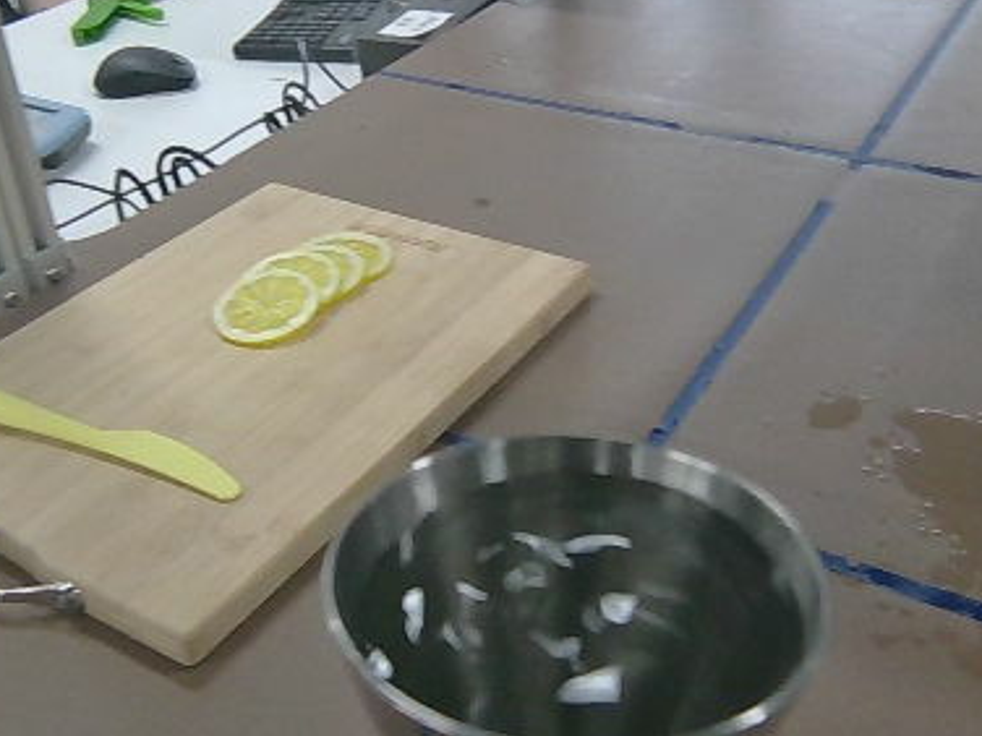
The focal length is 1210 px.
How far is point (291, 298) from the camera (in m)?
0.65
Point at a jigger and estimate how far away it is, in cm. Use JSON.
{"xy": [578, 625], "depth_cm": 17.9}
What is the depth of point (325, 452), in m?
0.55
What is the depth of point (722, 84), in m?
0.96
